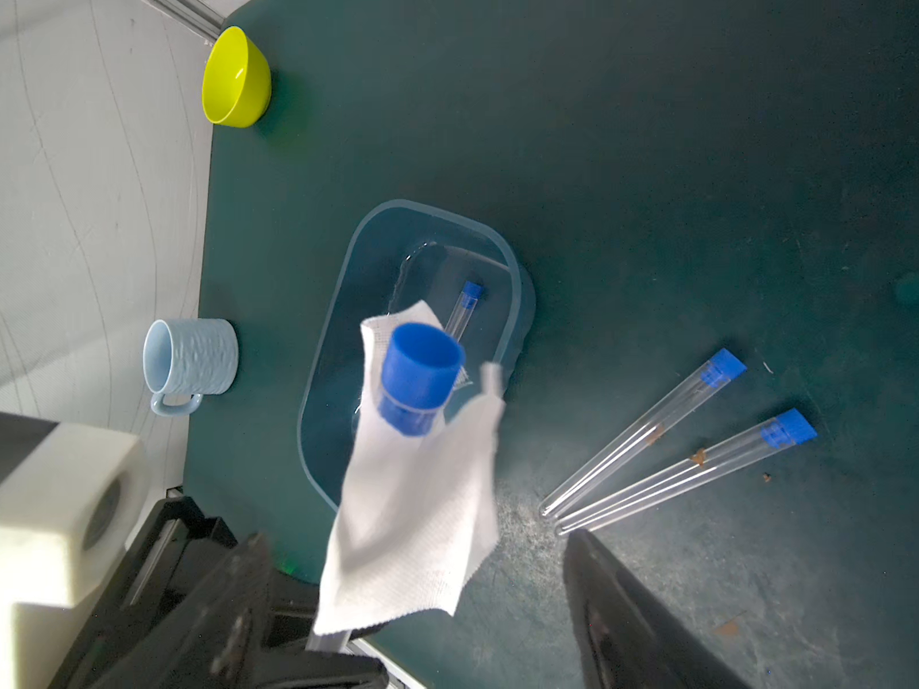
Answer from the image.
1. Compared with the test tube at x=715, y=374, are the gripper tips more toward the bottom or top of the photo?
bottom
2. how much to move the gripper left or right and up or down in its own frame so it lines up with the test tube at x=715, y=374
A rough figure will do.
right 181 mm, down 34 mm
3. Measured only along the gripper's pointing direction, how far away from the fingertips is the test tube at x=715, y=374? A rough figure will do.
136 mm
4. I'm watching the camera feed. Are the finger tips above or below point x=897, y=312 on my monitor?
below
